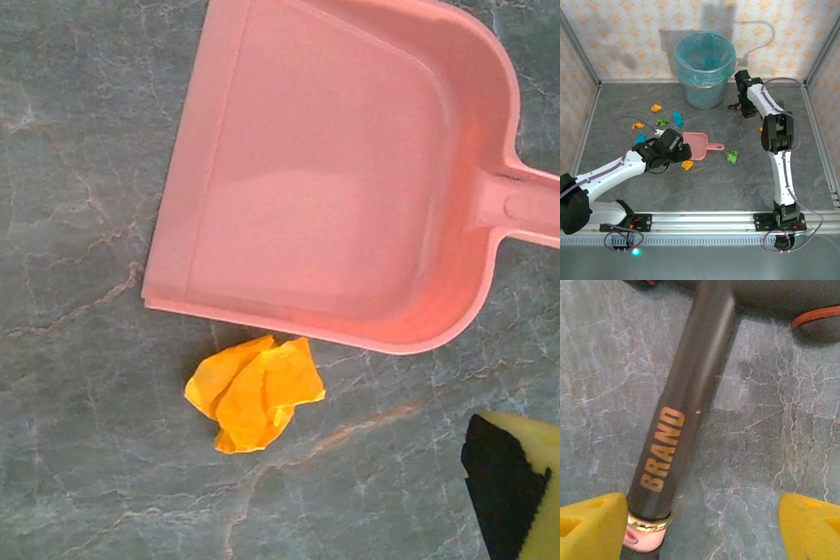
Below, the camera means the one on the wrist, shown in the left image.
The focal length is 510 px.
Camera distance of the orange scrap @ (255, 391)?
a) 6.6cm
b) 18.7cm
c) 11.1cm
b)
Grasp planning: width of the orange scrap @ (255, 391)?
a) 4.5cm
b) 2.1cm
a)
